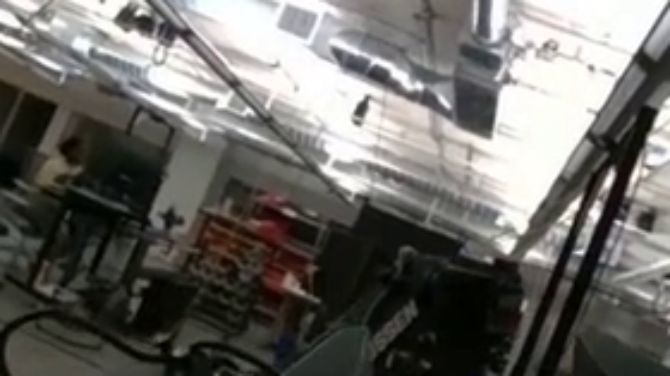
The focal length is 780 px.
<question>Say how far point (x=506, y=142) is from point (x=178, y=223). [m]</question>
<answer>2.42 m.</answer>
<question>Range to point (x=94, y=32), in m?</question>
<answer>5.78 m.</answer>
<question>Could you estimate how far point (x=360, y=111) is from the camera, in m?</question>
<answer>5.63 m.</answer>
<question>Could you work out the distance between point (x=94, y=32) and point (x=15, y=216), in m?</question>
<answer>1.41 m.</answer>
<question>Now find how far point (x=154, y=290) is from point (x=206, y=8). [m]</question>
<answer>1.97 m.</answer>
<question>What is the depth value of point (x=206, y=8), in m?</question>
<answer>5.51 m.</answer>
<question>depth of point (x=154, y=290)
[m]</question>
<answer>5.45 m.</answer>
